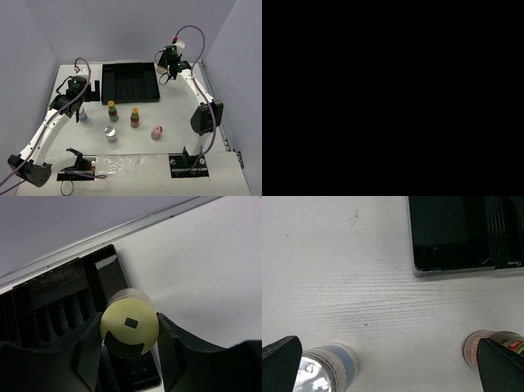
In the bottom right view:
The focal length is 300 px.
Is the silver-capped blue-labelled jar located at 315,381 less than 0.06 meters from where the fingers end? No
